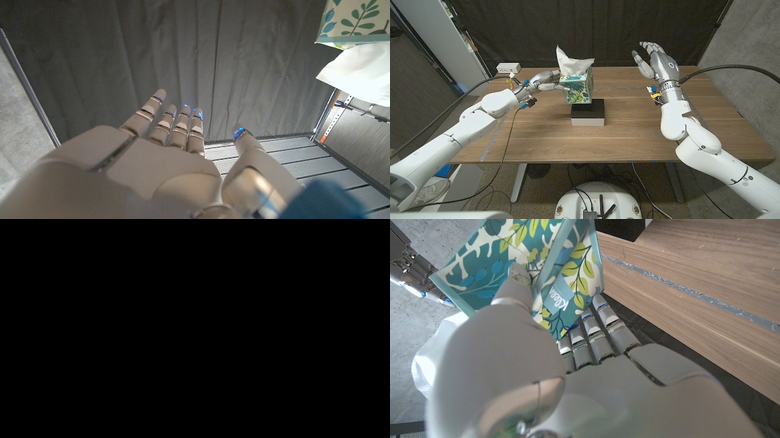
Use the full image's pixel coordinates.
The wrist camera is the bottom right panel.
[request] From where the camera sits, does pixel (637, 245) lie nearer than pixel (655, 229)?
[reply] No.
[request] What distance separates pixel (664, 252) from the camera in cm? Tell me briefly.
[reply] I'd estimate 27.4cm.
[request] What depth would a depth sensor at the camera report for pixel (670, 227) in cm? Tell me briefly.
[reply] About 23.1cm.
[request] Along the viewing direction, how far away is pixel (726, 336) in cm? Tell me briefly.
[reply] About 31.5cm.
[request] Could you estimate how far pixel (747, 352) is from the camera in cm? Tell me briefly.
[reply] Estimated at 30.6cm.
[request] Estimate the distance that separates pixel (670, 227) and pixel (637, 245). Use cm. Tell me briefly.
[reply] That's roughly 9.0cm.
